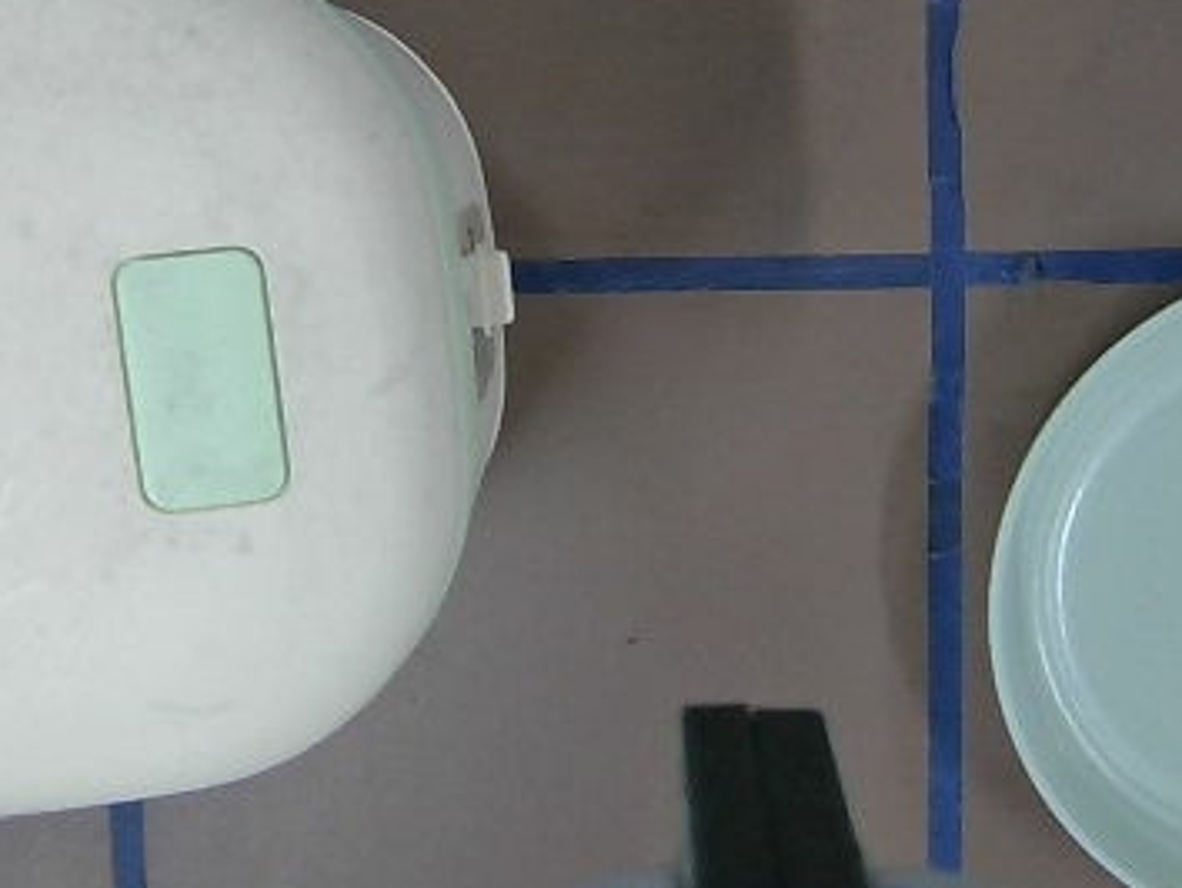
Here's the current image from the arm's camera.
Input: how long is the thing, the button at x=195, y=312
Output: About 4.4 cm
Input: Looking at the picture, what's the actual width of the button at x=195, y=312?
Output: About 2.5 cm
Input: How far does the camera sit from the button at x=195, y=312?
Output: About 26.7 cm
